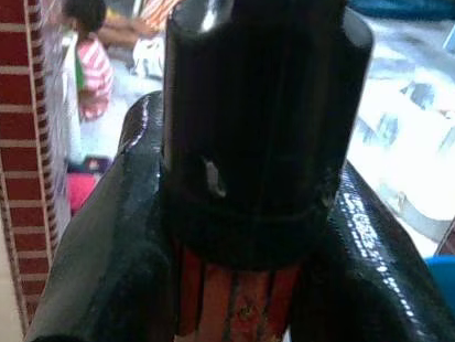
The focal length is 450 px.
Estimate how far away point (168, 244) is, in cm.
6.0
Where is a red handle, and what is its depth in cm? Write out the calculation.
Pixel: (233, 316)
Opposite edges: (182, 313), (287, 327)
Apparent size = sqrt((287 - 182)^2 + (327 - 313)^2) = 106 px
Actual size ≈ 1.6 cm
Depth = focal length * actual size / apparent size = 450 * 1.6 / 106 = 6.8 cm
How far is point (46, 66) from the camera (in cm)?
52.5
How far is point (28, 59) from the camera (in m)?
0.493
